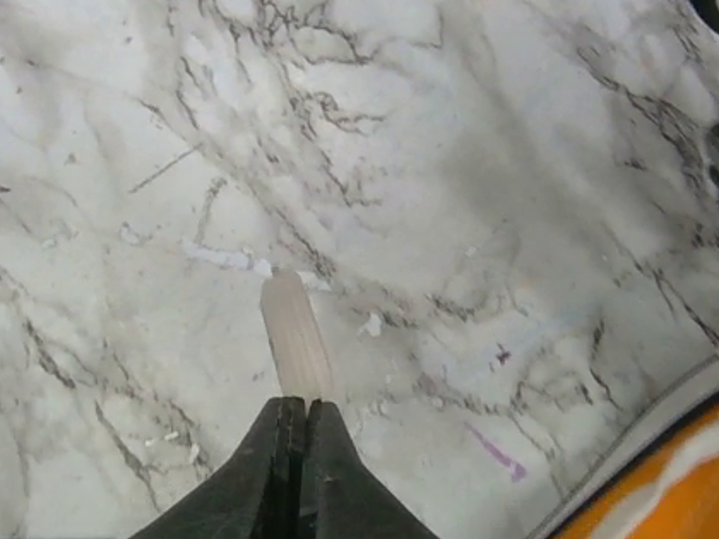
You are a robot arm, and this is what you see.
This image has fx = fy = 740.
Input: Which of the two, the spot at pixel [358, 483] or the spot at pixel [401, 385], is further from the camera?
Output: spot at pixel [401, 385]
Input: From the camera, how far is the spot at pixel [692, 252], in inches?
Output: 10.5
Input: Find the depth of the spot at pixel [504, 325]. [inches]
Output: 10.3
Input: For this image, determine the depth of the spot at pixel [95, 519]. [inches]
Output: 9.9
